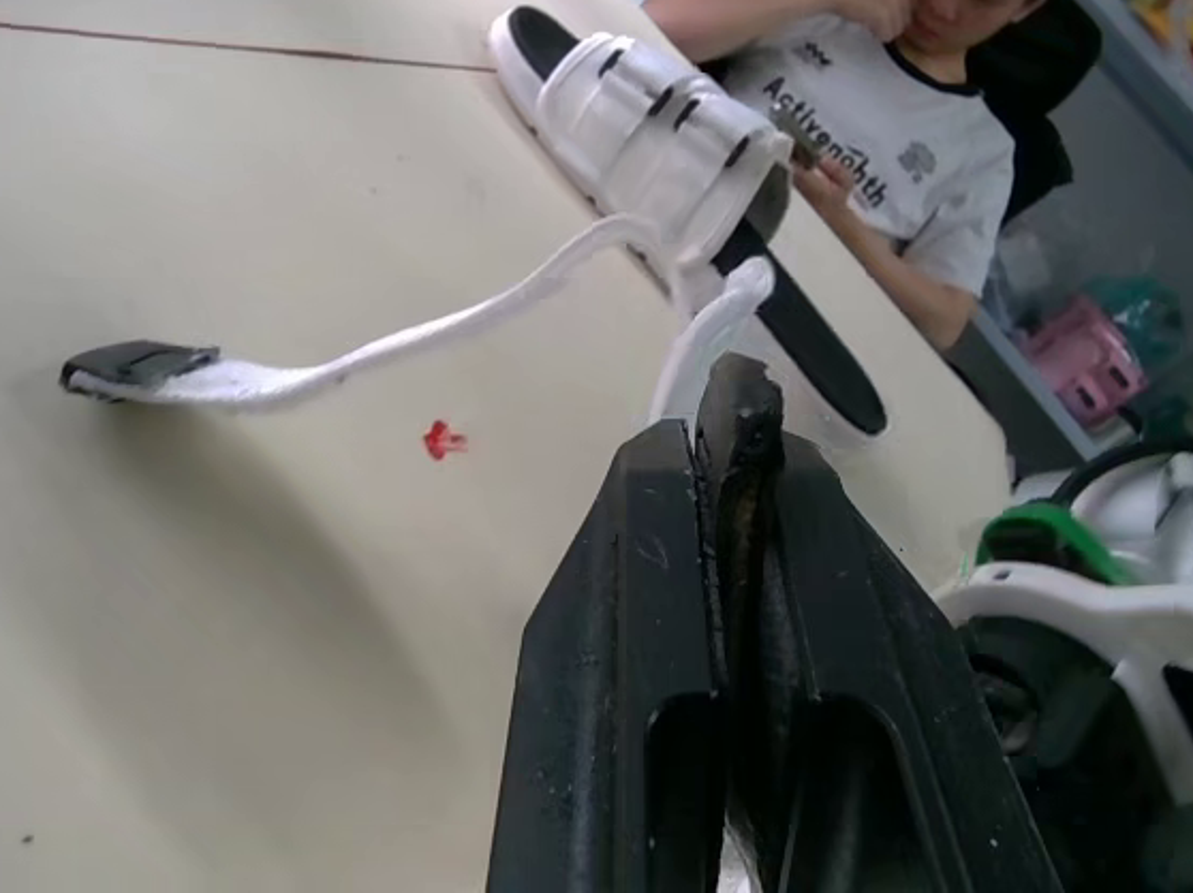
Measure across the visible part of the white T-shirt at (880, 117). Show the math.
True size ≈ 37.4 cm
Edges: (787, 27), (996, 229)
Apparent size = √((996 − 787)² + (229 − 27)²) = 291 px
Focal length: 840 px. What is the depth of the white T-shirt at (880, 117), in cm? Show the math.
Depth = focal length × true size ÷ apparent size = 840 × 37.4 ÷ 291 = 108.0 cm
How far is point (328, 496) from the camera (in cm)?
18.0
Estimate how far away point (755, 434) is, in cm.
7.5
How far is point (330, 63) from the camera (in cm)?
29.3
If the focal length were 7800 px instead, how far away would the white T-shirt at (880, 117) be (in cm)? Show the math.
Depth = focal length × true size ÷ apparent size = 7800 × 37.4 ÷ 291 = 1002.5 cm
